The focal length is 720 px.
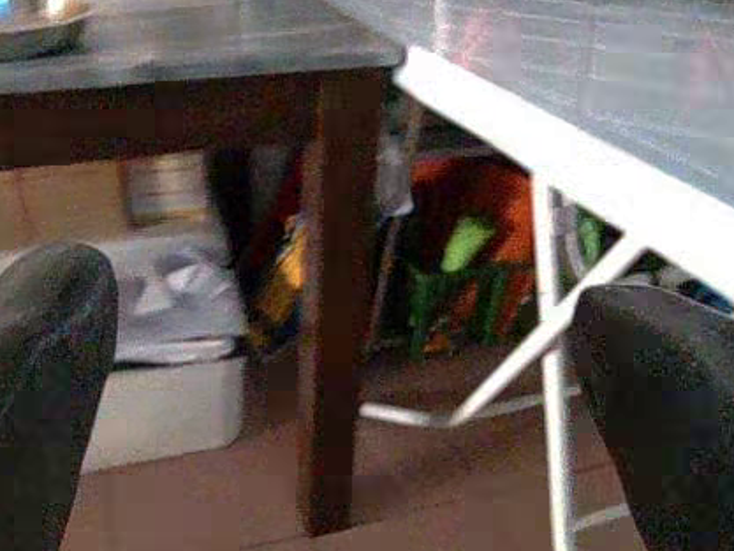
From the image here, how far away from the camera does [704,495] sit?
77 millimetres

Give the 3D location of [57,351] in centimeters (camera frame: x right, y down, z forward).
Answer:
(-3.4, 0.8, 7.6)

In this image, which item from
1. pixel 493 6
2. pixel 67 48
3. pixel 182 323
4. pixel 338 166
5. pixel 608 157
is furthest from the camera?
pixel 182 323

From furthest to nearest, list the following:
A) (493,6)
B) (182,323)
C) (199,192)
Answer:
(199,192), (182,323), (493,6)

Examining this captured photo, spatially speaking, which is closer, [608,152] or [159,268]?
[608,152]

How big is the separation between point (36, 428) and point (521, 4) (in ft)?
2.920

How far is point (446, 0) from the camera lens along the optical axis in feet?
2.823

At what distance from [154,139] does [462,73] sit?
27.6 cm

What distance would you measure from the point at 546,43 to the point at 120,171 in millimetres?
699

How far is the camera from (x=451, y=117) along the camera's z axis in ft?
2.024

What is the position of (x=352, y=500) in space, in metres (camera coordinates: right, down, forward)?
(-0.025, 0.349, 1.126)

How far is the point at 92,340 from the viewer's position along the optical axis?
89 mm

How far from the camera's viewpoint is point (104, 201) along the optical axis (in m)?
1.117

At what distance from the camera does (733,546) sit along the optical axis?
0.073 metres

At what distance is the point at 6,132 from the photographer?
0.574 m

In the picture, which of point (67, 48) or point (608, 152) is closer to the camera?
point (608, 152)

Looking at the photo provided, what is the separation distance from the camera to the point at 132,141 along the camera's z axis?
2.042 feet

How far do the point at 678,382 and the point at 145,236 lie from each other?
1140 mm

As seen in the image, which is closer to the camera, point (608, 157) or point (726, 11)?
point (608, 157)

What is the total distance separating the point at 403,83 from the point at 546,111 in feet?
0.641

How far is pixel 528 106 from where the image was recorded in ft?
1.736

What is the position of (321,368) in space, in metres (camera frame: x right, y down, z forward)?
(-0.058, 0.113, 0.874)

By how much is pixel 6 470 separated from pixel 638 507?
71 mm
